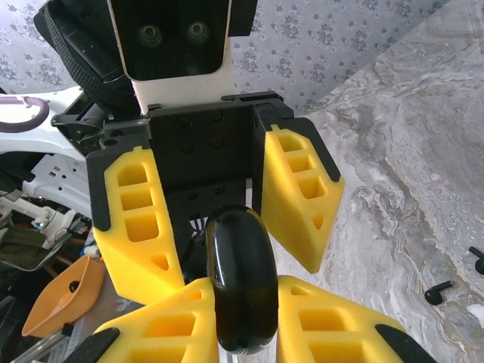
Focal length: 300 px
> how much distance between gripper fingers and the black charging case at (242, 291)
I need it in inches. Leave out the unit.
0.6
